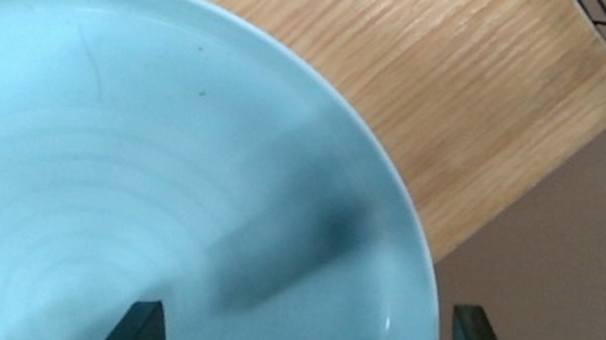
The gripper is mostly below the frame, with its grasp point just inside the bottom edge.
how should u move the fingers to reach the plate @ [80, 199] (side, height, depth)
Reply in plain English. The move is 0.059 m to the left, 0.037 m up and 0.002 m back.
